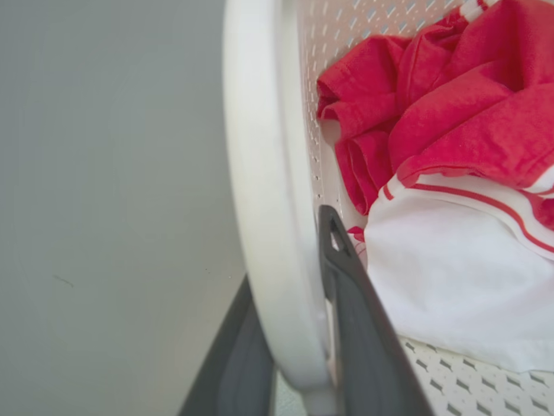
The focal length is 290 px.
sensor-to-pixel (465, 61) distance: 14.1 centimetres
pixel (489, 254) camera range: 12.7 centimetres
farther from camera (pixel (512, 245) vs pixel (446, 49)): pixel (446, 49)
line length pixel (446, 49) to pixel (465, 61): 1.6 centimetres
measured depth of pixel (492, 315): 13.4 centimetres
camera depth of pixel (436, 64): 15.0 centimetres
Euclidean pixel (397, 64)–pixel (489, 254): 11.3 centimetres
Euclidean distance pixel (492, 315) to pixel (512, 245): 3.7 centimetres
